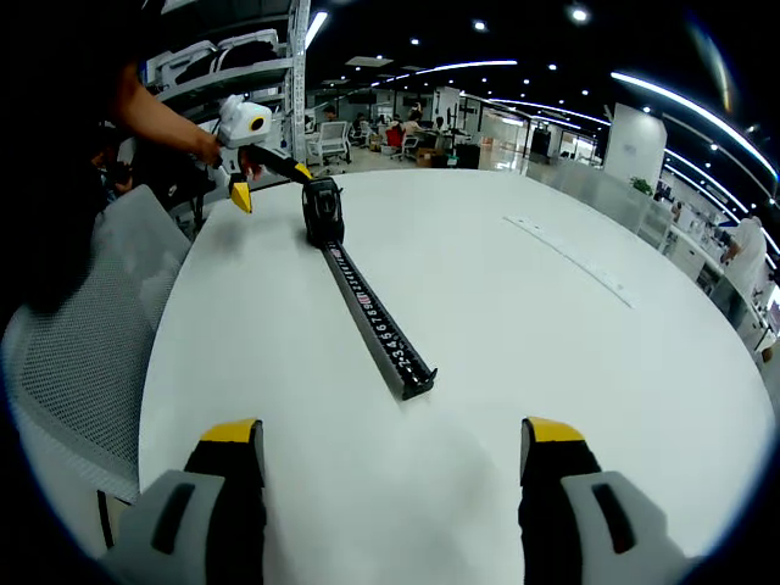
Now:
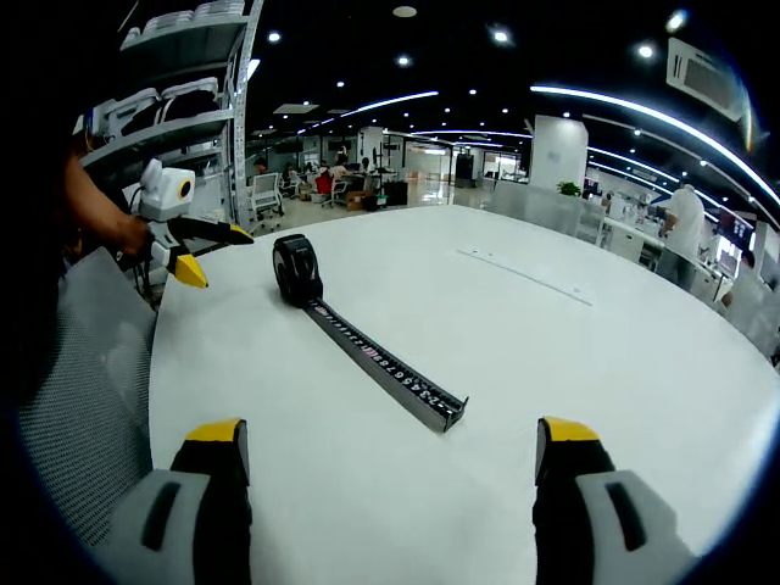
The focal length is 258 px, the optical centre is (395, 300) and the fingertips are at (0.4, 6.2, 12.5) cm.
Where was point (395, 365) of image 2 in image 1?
[382, 316]
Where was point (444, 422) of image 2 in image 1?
[403, 389]
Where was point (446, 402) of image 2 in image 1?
[414, 367]
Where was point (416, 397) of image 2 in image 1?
[386, 356]
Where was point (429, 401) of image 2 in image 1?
[399, 362]
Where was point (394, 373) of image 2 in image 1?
[376, 325]
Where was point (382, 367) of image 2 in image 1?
[367, 316]
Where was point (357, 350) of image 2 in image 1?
[352, 295]
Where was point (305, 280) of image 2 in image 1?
[325, 221]
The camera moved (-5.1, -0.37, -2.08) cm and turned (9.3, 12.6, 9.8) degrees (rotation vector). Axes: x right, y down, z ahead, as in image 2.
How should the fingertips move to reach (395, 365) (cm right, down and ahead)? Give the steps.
In image 1: (382, 316)
Lens distortion: small
With the camera's turn undone = (382, 316) rotated by (-9.3, -12.6, -9.8) degrees = (330, 367)
Parallax in x = 330 - 395 = -65 px
Pixels from centre = 330 - 395 = -65 px
Depth = (focal length × move right - pixels from centre × move ahead) / parallax = (258 × (-5.1) - (-65) × (-2.08)) / (-65) = (-1315.8 - 135.2) / (-65) = -1451 / (-65) = 22.3 cm
Right of the camera = (x - centre x) × depth / focal length = (395 - 395) × 22.3 / 258 = 0.0 cm
Down from the camera = (y - centre y) × depth / focal length = (365 - 300) × 22.3 / 258 = 5.6 cm
Offset = (right, down, depth) - fingertips = (0.0, 5.6, 22.3) - (0.4, 6.2, 12.5) = (-0.4, -0.6, 9.8) cm
Would closing now pinch that exact spot? no
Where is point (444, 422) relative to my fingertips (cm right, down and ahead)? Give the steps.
In image 1: (403, 389)
Lens distortion: small
With the camera's turn undone = (403, 389) rotated by (-9.3, -12.6, -9.8) degrees = (365, 442)
Parallax in x = 365 - 444 = -79 px
Pixels from centre = 365 - 395 = -30 px
Depth = (focal length × move right - pixels from centre × move ahead) / parallax = (258 × (-5.1) - (-30) × (-2.08)) / (-79) = (-1315.8 - 62.4) / (-79) = -1378.2 / (-79) = 17.4 cm
Right of the camera ≈ 3.7 cm
Down from the camera ≈ 9.0 cm
Offset = (right, down, depth) - fingertips = (3.7, 9.0, 17.4) - (0.4, 6.2, 12.5) = (3.3, 2.8, 4.9) cm
Would closing now pinch that exact spot? no
